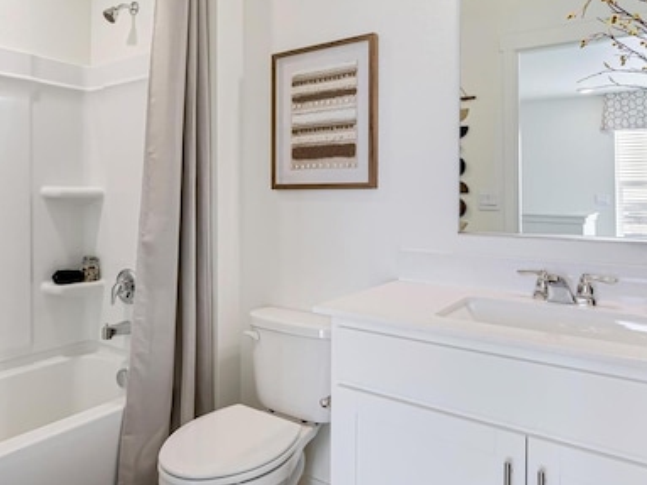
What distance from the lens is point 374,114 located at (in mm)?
1790

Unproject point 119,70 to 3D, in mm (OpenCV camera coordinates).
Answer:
(-1009, -849, 2214)

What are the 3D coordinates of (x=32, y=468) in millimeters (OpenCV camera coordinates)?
(-941, 731, 1484)

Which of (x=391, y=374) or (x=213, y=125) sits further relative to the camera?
(x=213, y=125)

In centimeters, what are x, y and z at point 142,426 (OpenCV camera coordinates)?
(-70, 70, 181)

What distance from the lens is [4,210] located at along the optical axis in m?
2.01

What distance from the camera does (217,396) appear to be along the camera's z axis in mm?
2019

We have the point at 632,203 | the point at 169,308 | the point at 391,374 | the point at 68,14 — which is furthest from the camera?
the point at 68,14

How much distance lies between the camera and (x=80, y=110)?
232 cm

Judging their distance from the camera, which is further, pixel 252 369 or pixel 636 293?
pixel 252 369

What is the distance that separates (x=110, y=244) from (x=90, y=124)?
0.64 meters

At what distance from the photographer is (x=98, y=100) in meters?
2.30

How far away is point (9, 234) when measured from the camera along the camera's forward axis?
6.69 ft

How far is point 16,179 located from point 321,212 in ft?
4.68

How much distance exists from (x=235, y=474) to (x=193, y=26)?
1612 mm

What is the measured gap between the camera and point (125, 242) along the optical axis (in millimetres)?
2262

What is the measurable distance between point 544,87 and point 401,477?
1.20 metres

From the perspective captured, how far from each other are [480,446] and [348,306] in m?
0.43

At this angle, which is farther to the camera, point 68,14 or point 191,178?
point 68,14

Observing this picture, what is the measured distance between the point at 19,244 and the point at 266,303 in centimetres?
119

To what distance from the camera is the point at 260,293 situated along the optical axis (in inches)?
83.2

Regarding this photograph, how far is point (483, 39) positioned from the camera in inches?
64.4

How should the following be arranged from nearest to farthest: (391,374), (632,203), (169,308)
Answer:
(391,374) < (632,203) < (169,308)
